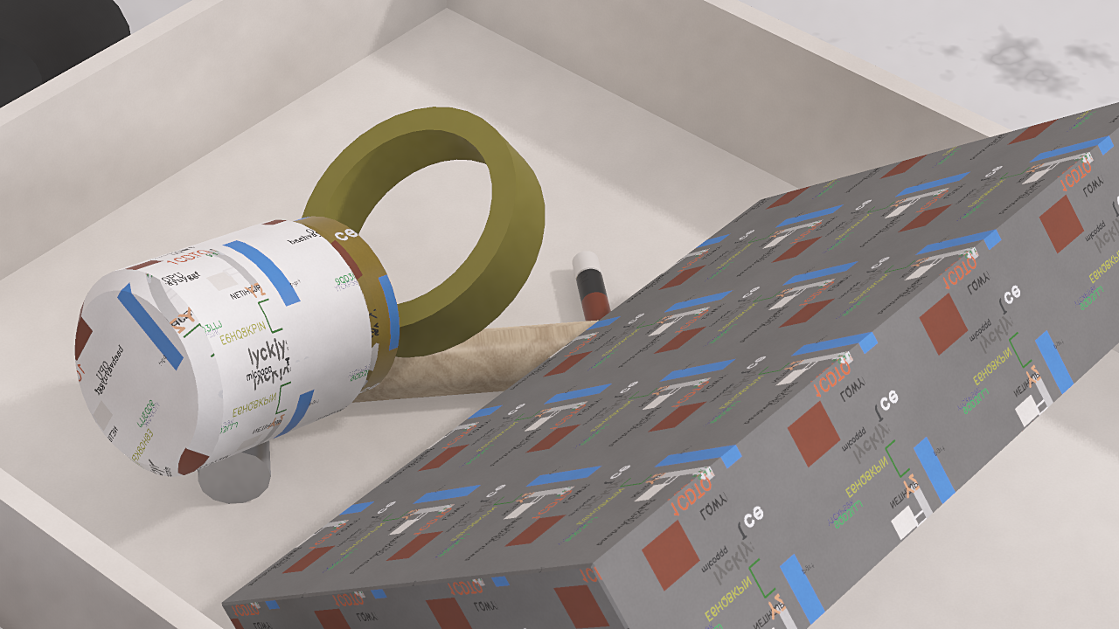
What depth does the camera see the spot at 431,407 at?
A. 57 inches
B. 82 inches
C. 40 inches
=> C. 40 inches
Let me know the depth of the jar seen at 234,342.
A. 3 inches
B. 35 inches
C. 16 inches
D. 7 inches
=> B. 35 inches
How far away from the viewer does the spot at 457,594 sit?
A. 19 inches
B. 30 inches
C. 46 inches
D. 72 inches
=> B. 30 inches
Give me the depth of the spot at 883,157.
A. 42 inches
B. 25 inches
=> A. 42 inches
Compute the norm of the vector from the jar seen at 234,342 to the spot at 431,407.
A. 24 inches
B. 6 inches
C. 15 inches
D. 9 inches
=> B. 6 inches
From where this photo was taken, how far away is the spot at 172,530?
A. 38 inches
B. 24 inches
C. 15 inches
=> A. 38 inches
